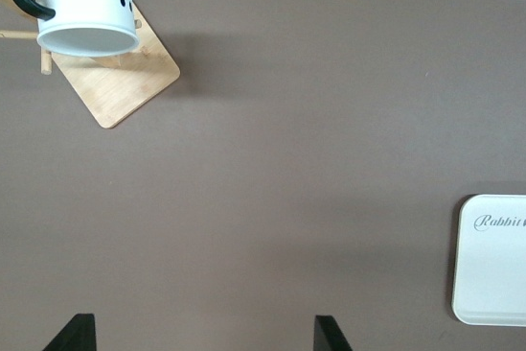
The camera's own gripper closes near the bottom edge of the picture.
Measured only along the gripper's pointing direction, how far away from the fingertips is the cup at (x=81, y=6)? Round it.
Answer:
18 centimetres.
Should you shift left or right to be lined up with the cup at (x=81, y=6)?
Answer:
Left.
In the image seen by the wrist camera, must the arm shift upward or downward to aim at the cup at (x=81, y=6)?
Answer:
Up.
